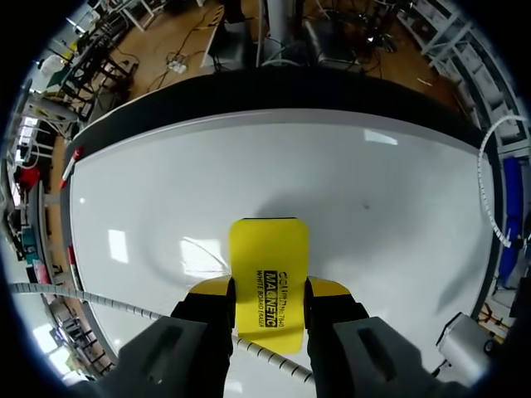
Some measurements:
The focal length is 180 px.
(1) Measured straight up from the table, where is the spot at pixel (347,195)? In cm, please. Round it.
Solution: About 0 cm
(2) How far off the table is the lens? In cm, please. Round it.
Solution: About 15 cm
